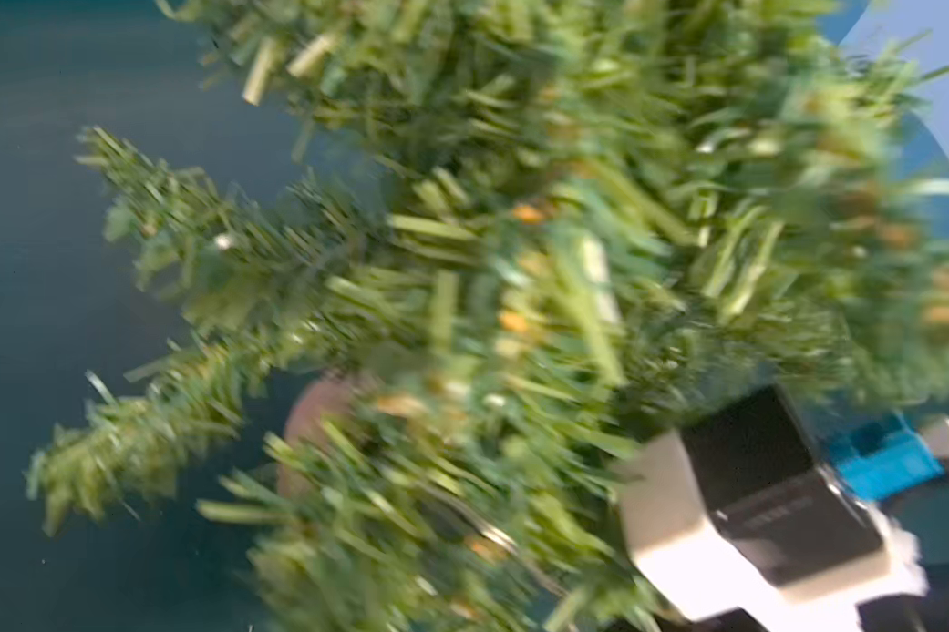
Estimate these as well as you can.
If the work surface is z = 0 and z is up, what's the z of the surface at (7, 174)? About 0.0 inches.
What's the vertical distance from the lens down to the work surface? About 13.3 inches.
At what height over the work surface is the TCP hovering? About 9.2 inches.
